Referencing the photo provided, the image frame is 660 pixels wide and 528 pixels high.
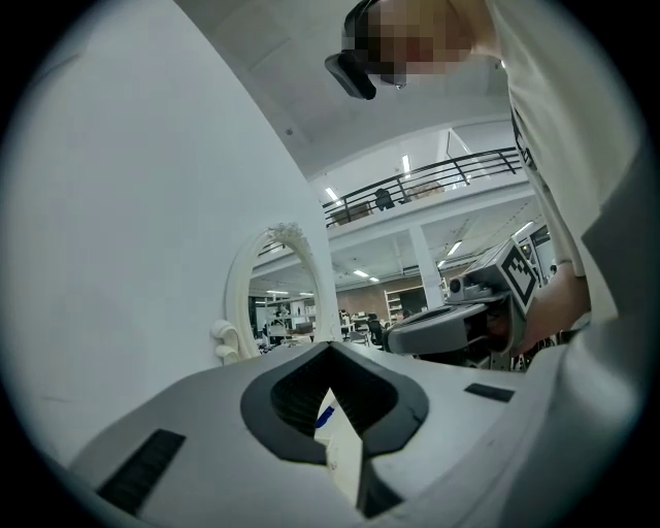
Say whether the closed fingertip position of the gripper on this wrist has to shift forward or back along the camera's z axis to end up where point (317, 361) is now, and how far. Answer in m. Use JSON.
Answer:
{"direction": "back", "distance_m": 0.020}

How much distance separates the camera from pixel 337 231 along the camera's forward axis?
11.078 ft

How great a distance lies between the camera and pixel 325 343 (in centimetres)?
10.4

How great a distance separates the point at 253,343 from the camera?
0.40m

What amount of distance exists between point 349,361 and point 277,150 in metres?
1.19

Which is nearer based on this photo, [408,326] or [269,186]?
[408,326]

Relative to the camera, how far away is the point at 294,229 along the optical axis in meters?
0.70

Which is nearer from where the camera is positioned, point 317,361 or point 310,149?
point 317,361

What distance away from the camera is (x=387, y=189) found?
3.43m

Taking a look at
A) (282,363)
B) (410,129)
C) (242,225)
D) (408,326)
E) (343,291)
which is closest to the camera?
(282,363)

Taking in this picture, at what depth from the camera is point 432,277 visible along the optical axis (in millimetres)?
2340

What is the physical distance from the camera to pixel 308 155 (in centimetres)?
404.4

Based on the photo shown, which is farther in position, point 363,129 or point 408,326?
point 363,129

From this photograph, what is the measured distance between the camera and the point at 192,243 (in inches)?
13.80

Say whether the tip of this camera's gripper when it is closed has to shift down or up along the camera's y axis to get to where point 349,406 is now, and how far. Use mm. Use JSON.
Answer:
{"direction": "down", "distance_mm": 38}

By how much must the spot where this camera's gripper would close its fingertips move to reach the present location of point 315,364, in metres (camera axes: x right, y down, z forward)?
(-0.017, 0.009, -0.023)

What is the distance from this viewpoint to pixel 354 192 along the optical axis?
12.280 feet

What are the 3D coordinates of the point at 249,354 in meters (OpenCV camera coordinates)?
(-0.227, 0.250, 0.374)

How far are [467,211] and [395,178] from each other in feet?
5.72

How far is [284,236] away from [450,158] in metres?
5.66

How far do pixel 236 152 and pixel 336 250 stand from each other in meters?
2.96

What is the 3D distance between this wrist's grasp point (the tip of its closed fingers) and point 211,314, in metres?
0.43

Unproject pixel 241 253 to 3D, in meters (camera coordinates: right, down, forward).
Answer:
(-0.294, -0.040, 0.478)

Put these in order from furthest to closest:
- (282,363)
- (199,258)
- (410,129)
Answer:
1. (410,129)
2. (199,258)
3. (282,363)

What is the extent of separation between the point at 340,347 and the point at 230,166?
74.0 centimetres

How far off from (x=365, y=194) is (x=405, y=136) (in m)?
2.09

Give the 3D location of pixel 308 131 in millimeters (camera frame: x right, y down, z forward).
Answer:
(-575, -3601, 3421)
